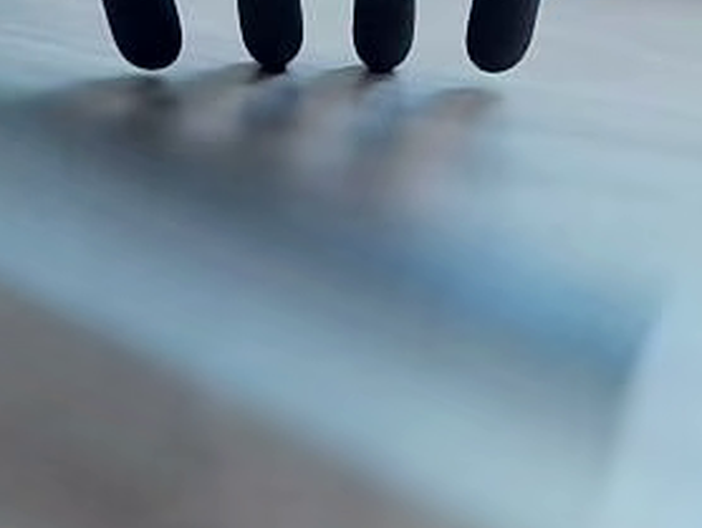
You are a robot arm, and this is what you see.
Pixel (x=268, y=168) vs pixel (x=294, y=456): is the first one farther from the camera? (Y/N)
Y
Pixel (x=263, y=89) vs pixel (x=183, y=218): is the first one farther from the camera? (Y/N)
Y
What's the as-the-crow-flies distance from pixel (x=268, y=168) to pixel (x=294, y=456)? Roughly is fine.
roughly 6 cm
